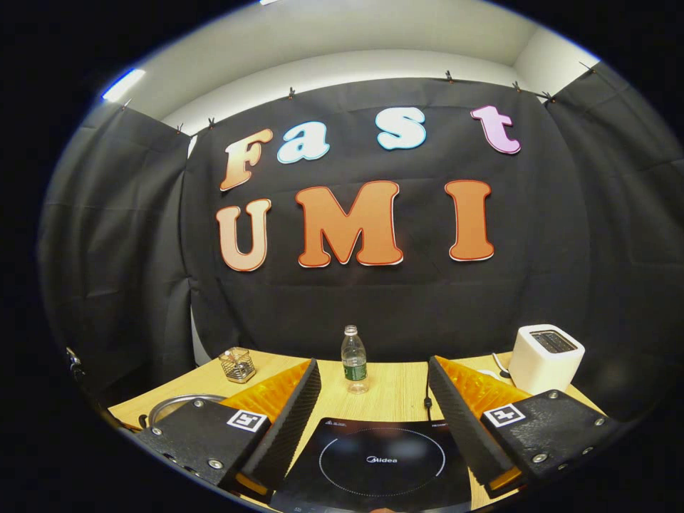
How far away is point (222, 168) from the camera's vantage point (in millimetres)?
936

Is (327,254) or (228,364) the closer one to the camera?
(228,364)

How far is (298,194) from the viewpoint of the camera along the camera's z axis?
82.1cm

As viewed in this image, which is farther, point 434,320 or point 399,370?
point 434,320

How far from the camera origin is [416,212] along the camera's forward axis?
71.0cm

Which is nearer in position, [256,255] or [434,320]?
[434,320]

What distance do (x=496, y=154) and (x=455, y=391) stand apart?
0.889 m

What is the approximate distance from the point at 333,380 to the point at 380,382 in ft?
0.474

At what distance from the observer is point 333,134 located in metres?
0.796

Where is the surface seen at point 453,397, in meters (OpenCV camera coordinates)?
(0.053, 0.080, 0.083)

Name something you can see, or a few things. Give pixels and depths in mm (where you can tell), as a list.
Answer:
- holder [238, 365]: 582 mm
- bottle [354, 359]: 511 mm
- toaster [546, 359]: 267 mm
- cooktop [376, 464]

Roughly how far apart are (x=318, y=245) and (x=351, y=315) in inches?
12.01

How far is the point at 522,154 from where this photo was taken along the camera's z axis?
0.577m

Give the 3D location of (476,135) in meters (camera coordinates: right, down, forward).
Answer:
(0.486, -0.529, 0.634)

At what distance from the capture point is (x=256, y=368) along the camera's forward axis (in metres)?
0.684

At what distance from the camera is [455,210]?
2.206ft

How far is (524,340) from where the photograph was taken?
38.3 centimetres

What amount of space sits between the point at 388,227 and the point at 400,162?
0.272m
